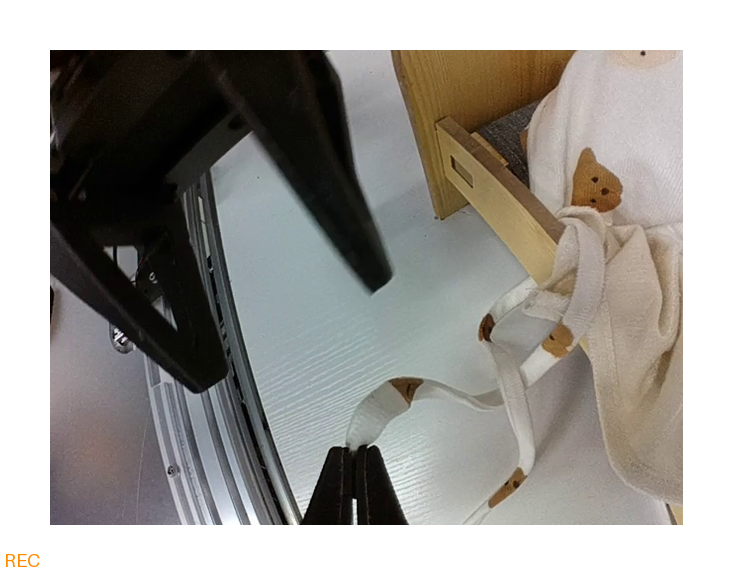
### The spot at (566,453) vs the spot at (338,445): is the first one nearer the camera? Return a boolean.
true

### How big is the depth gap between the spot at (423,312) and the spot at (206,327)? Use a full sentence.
Behind the spot at (206,327), at a greater camera distance, sits the spot at (423,312), by 14.2cm.

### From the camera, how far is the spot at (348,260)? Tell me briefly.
The scene depth at the spot at (348,260) is 7.4cm.

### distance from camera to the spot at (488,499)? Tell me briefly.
The depth of the spot at (488,499) is 18.3cm.

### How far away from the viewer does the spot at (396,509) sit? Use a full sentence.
The distance between the lens and the spot at (396,509) is 6.2cm.

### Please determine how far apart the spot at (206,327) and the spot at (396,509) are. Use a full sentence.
The segment joining the spot at (206,327) and the spot at (396,509) has a length of 7.8cm.

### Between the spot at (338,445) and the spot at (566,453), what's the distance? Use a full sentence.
Measured point to point, the spot at (338,445) and the spot at (566,453) are 16.1cm apart.

